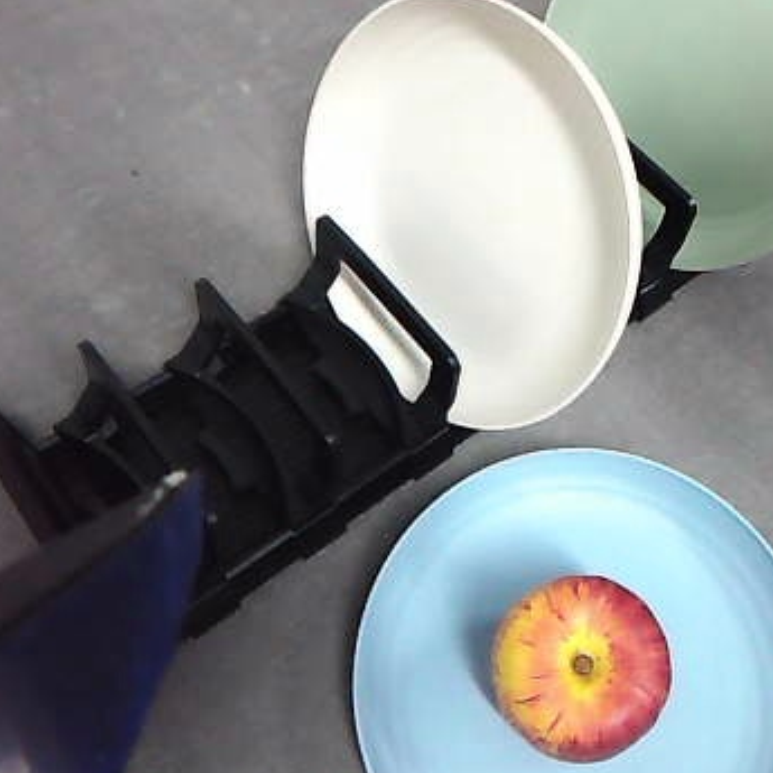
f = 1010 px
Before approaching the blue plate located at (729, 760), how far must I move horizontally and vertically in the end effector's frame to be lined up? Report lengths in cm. To center the blue plate located at (729, 760) on the tool axis, the gripper moves 8.0 cm right and 26.2 cm down.
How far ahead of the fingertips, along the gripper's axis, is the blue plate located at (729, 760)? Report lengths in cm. The approach depth from the fingertips to the blue plate located at (729, 760) is about 22.0 cm.
